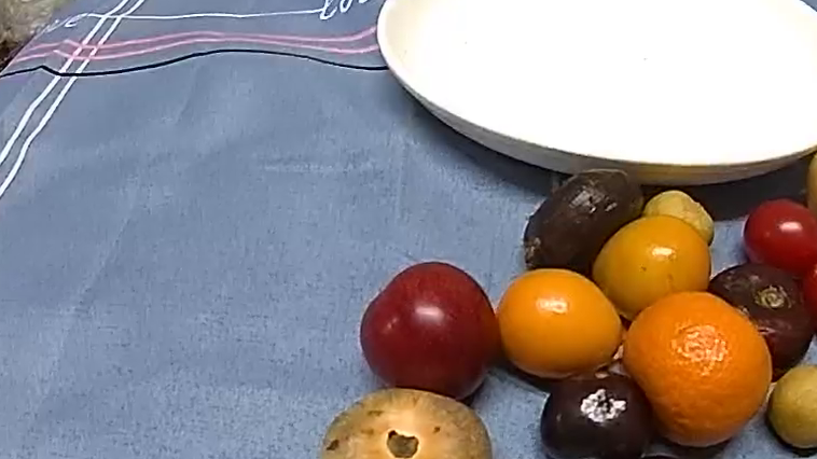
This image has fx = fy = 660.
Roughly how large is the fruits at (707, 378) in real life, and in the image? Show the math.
Actual span ≈ 4.5 cm
Edge pixels: (662, 298), (739, 434)
Apparent span = sqrt((739 - 662)^2 + (434 - 298)^2) = 156 px
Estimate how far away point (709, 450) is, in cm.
19.4
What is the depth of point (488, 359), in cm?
19.5
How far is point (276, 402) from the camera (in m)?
0.20
